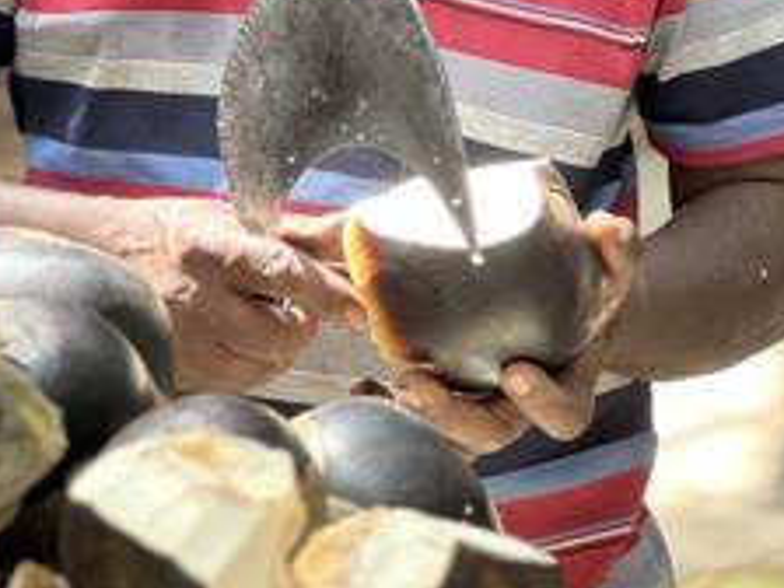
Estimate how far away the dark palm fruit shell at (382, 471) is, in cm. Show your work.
Edge pixels: (292, 420), (495, 528)
Real size ≈ 12.2 cm
Size in the image = sqrt((495 - 292)^2 + (528 - 420)^2) = 230 px
Focal length ≈ 3300 px
Depth = focal length * real size / size in the image = 3300 * 12.2 / 230 = 175.0 cm
